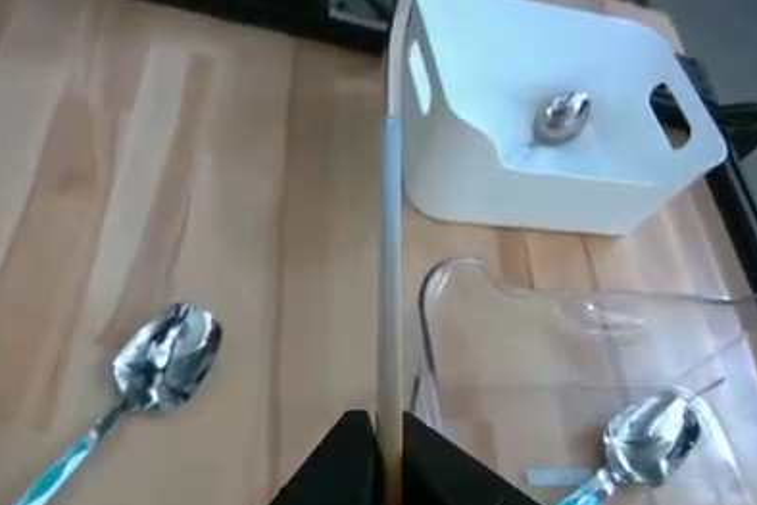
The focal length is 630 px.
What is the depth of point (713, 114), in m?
0.514
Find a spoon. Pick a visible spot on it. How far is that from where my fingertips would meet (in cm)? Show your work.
Where the fingertips would meet: at (391, 442), depth ≈ 10.9 cm
Spoon: at (652, 434), depth ≈ 33.3 cm
Forward = object depth - fingertip depth = 33.3 - 10.9 = 22.4 cm
Right of the fingertips ≈ 16.1 cm
Down from the fingertips ≈ 3.5 cm
Total distance = sqrt(forward^2 + right^2 + down^2) = sqrt(22.4^2 + 16.1^2 + 3.5^2) = 27.8 cm
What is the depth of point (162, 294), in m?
0.329
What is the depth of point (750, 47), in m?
2.578
